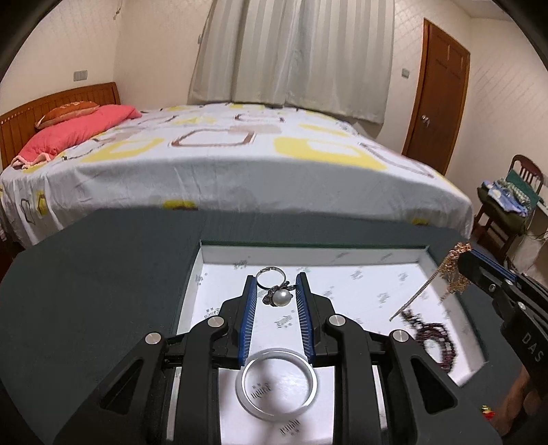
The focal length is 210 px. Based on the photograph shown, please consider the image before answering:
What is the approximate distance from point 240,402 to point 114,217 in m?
0.397

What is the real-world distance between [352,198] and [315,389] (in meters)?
0.358

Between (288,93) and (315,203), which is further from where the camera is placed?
(288,93)

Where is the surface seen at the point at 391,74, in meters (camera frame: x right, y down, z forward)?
(1.040, -1.404, 1.293)

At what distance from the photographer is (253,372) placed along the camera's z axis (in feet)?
0.494

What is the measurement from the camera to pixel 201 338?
0.068 m

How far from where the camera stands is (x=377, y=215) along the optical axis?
0.425 meters

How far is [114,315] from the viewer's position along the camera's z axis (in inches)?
6.69

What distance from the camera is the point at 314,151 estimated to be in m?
0.449

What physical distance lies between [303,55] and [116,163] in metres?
1.587

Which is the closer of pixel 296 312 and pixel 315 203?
pixel 296 312

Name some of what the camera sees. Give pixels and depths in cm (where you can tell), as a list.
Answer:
- white bangle (247, 401)
- thin sparkly strand (419, 291)
- bed (240, 164): 38.0 cm
- wooden door (438, 96)
- shallow white tray (219, 260): 24.6 cm
- pink pillow (75, 130)

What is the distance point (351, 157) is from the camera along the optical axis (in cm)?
44.7

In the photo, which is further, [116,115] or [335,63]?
[335,63]

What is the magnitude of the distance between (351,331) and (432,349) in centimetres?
20.3

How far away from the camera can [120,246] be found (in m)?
0.263

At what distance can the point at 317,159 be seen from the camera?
395 mm

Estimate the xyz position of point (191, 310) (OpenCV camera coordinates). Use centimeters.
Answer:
(-8.6, 8.2, 18.9)
